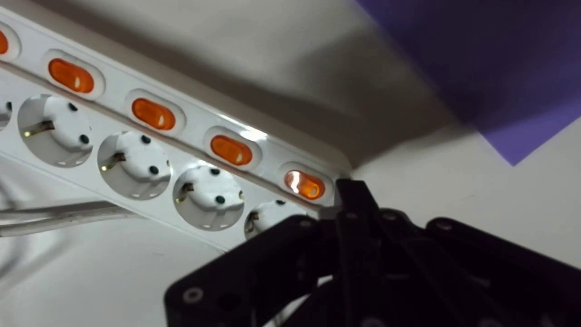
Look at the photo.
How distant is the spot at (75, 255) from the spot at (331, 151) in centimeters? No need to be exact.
21 centimetres
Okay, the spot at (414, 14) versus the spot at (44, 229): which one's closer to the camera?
the spot at (414, 14)
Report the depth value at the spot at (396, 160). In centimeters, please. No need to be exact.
21 centimetres
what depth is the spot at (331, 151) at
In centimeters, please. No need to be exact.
19 centimetres
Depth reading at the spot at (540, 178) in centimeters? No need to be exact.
21 centimetres
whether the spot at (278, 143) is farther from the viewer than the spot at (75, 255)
no
